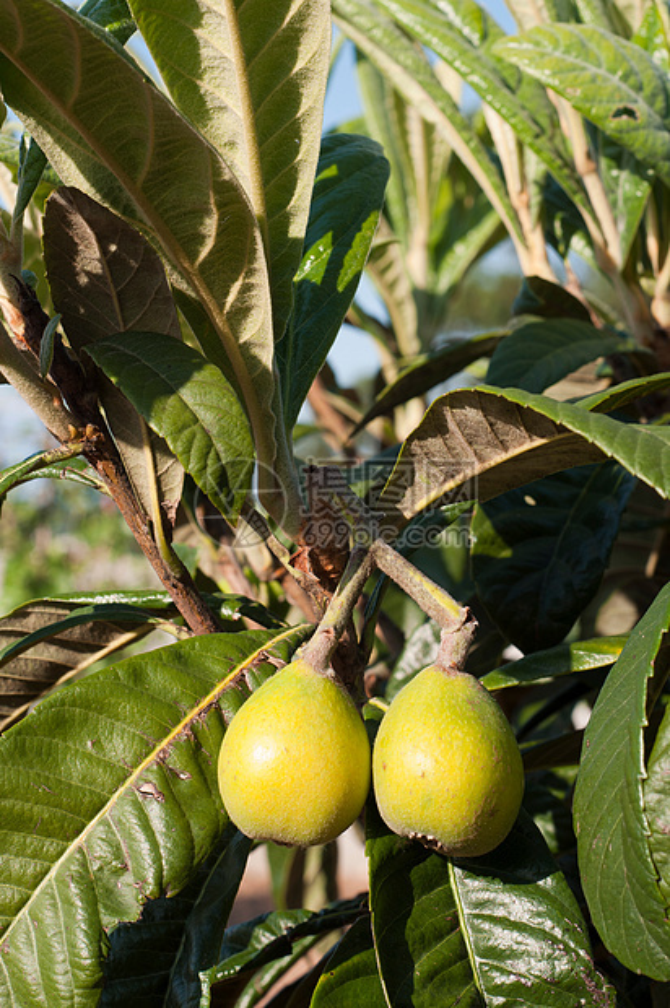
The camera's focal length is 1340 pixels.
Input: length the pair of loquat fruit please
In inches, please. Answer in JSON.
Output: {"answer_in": 3}
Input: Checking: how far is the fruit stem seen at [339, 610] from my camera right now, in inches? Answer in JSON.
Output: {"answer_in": 13}
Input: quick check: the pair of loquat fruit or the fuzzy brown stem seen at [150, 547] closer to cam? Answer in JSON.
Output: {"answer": "pair of loquat fruit"}
